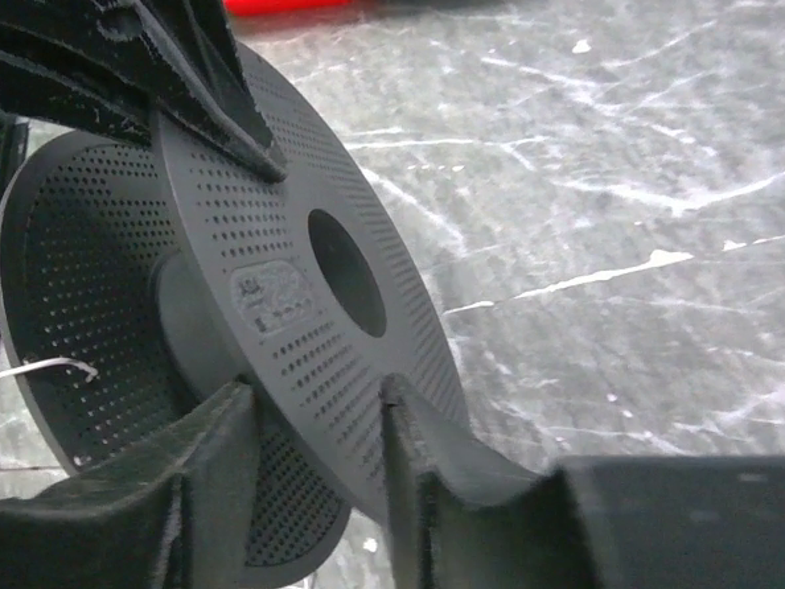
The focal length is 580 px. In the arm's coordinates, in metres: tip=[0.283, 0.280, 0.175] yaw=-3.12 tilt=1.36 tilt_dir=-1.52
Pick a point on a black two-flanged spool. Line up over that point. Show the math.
Black two-flanged spool: at (168, 316)
Going straight down, the gripper lands at: (322, 386)
Offset right in the image ≈ -0.067 m
Offset up in the image ≈ 0.045 m
Image right, in the arm's axes = (cos(yaw), sin(yaw)) = (cos(-3.12), sin(-3.12)) = (-1.000, -0.022)
Image up, in the arm's axes = (-sin(yaw), cos(yaw)) = (0.022, -1.000)
Move = offset right · image right + offset up · image up = -0.067 · (-1.000, -0.022) + 0.045 · (0.022, -1.000) = (0.068, -0.044) m
Target = tip + move = (0.283, 0.280) + (0.068, -0.044) = (0.351, 0.236) m
Length of the move = √(0.068² + (-0.044)²) = 0.081 m
Lined up before moving (within 0.02 m)? 0.081 ≥ 0.02, so no
